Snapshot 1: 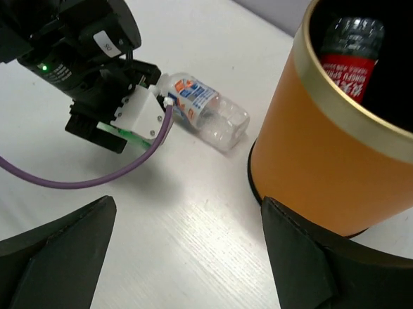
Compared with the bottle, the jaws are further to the left in the image.
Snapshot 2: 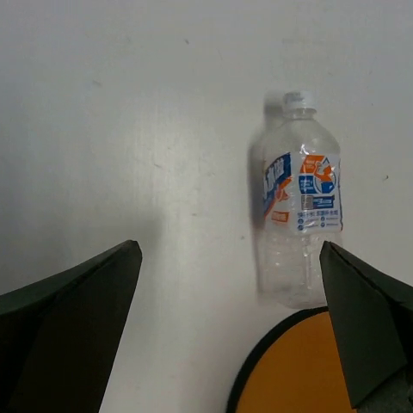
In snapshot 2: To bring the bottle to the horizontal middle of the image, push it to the left.
